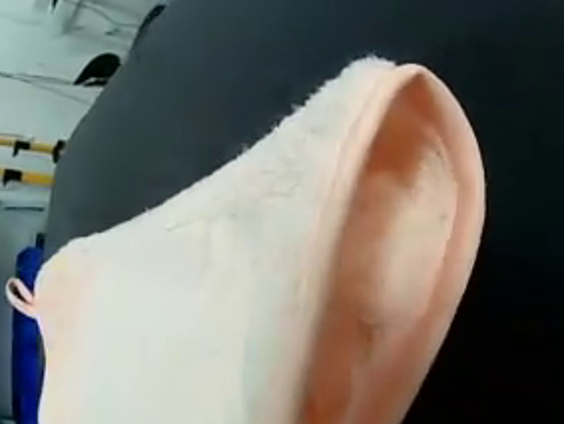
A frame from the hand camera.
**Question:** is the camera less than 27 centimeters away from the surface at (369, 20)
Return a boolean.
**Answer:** True

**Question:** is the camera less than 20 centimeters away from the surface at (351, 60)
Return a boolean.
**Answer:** True

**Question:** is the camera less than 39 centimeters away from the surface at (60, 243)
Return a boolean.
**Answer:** False

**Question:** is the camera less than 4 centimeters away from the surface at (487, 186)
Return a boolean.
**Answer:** False

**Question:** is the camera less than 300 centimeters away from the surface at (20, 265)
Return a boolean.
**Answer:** True

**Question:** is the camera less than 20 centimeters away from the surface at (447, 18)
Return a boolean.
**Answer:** True

